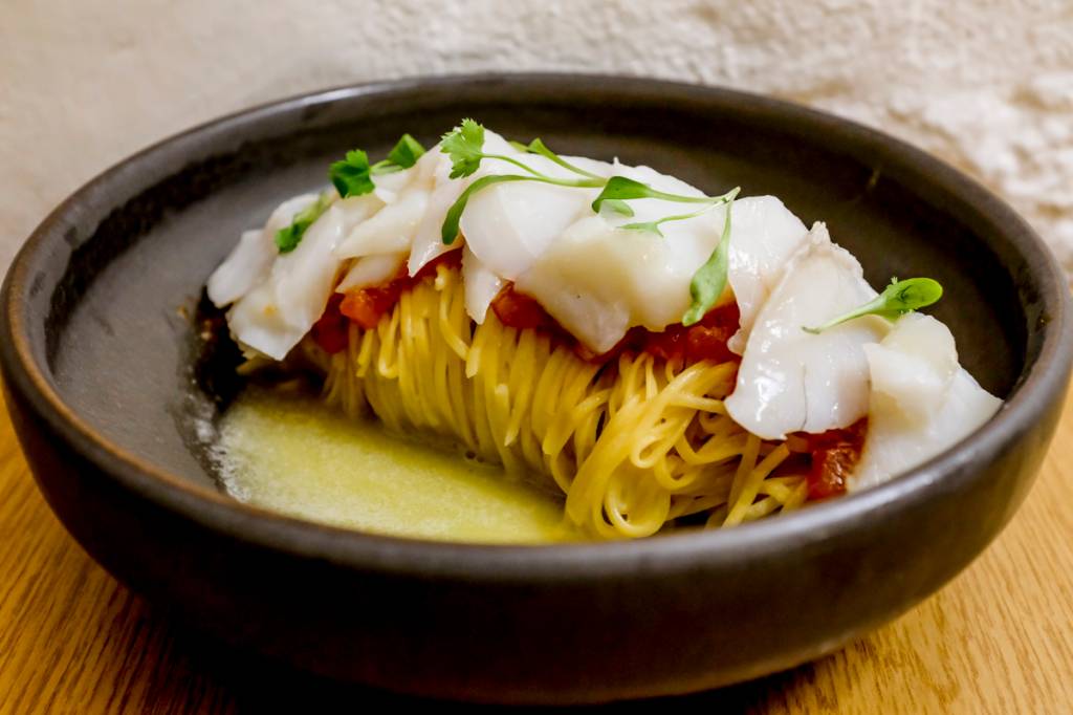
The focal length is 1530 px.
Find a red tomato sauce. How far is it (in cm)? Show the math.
Pixel: (660, 345)
Opposite edges: (333, 294), (866, 431)
Apparent size = sqrt((866 - 333)**2 + (431 - 294)**2) = 550 px
Actual size ~ 10.4 cm
Depth = focal length * actual size / apparent size = 1530 * 10.4 / 550 = 28.9 cm
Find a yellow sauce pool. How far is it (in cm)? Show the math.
Pixel: (372, 476)
Opposite edges: (221, 437), (575, 537)
Apparent size = sqrt((575 - 221)**2 + (537 - 437)**2) = 368 px
Actual size ~ 7.5 cm
Depth = focal length * actual size / apparent size = 1530 * 7.5 / 368 = 31.2 cm
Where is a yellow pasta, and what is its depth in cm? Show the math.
Pixel: (565, 415)
Opposite edges: (307, 339), (801, 497)
Apparent size = sqrt((801 - 307)**2 + (497 - 339)**2) = 519 px
Actual size ~ 10.2 cm
Depth = focal length * actual size / apparent size = 1530 * 10.2 / 519 = 30.1 cm
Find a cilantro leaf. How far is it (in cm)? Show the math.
Pixel: (891, 302)
Opposite edges: (805, 330), (940, 284)
Apparent size = sqrt((940 - 805)**2 + (330 - 284)**2) = 143 px
Actual size ~ 2.6 cm
Depth = focal length * actual size / apparent size = 1530 * 2.6 / 143 = 27.8 cm
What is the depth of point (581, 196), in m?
0.301
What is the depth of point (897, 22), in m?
0.410
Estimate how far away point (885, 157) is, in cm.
33.6
